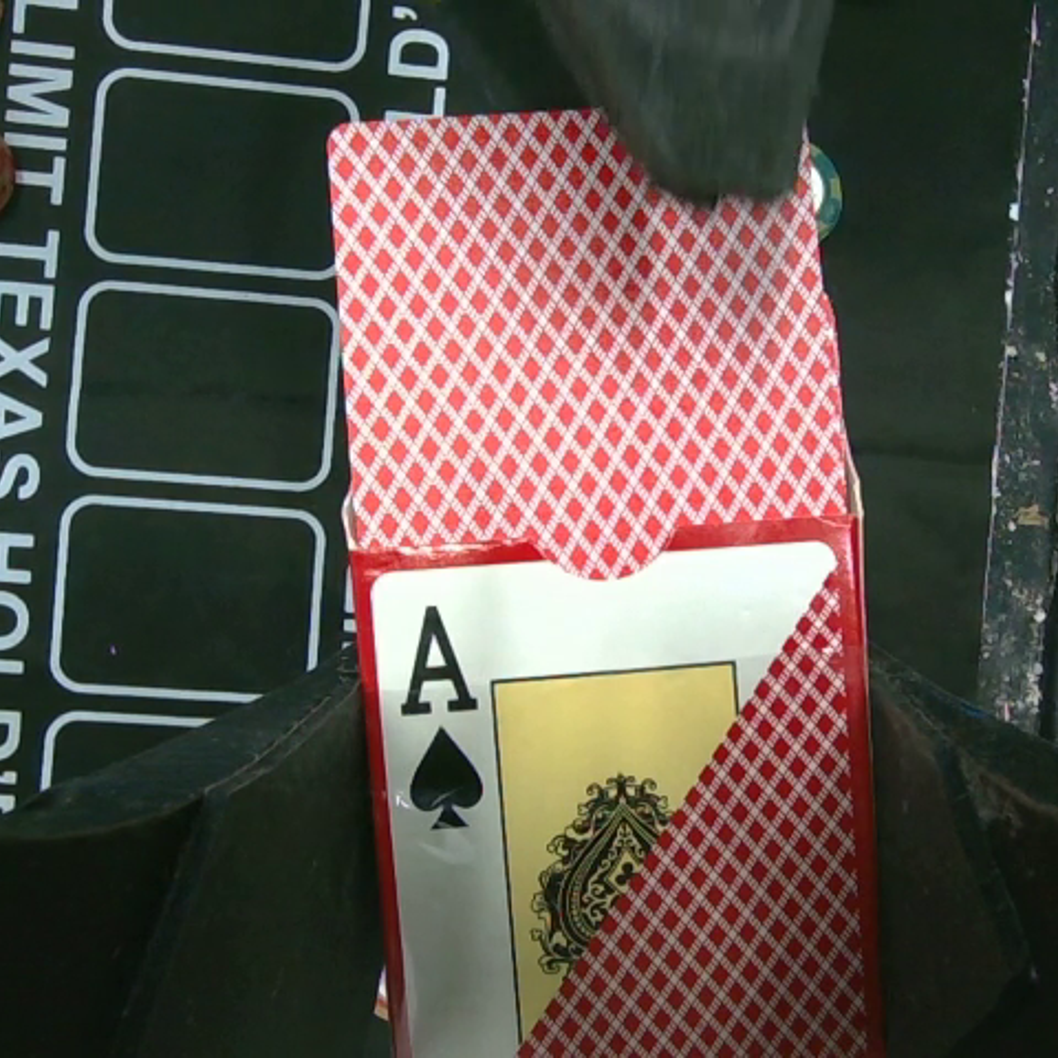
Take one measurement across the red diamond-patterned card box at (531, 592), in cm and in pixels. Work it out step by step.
Actual size ≈ 6.3 cm
Endpoints: (355, 601), (857, 577)
Apparent size = √((857 - 355)² + (601 - 577)²) = 503 px
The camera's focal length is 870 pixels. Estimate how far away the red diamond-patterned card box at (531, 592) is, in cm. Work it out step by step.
Distance from the camera = focal length · actual size / apparent size = 870 · 6.3 / 503 = 10.9 cm
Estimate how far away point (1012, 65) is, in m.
0.34
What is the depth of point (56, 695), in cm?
31.0
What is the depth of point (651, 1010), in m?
0.11
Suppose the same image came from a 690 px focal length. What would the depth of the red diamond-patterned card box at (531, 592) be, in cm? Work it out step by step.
Distance from the camera = focal length · actual size / apparent size = 690 · 6.3 / 503 = 8.6 cm
